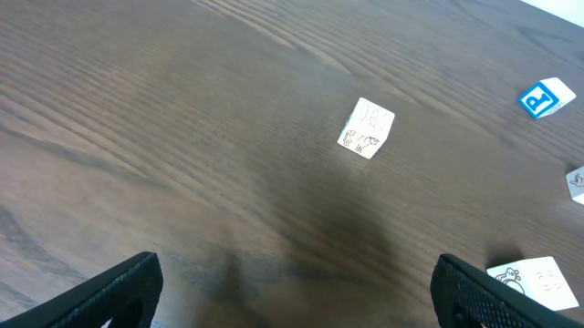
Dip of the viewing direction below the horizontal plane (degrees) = 57°
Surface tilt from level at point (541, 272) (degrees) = 6°
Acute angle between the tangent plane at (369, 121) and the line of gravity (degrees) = 83°
